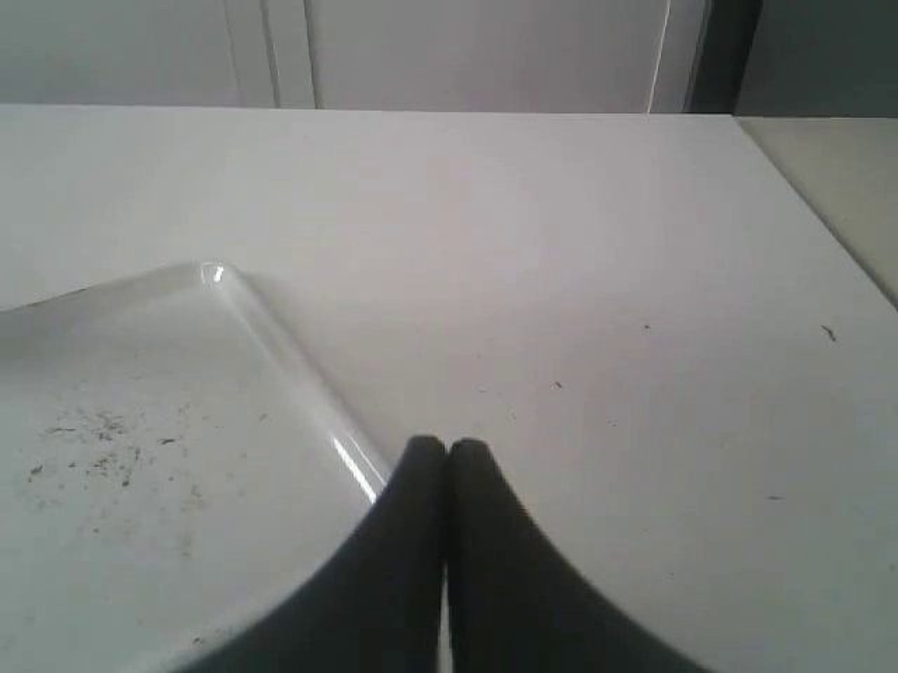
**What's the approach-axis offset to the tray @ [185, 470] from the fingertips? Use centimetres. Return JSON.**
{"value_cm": 17.1}

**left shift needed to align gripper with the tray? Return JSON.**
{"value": true}

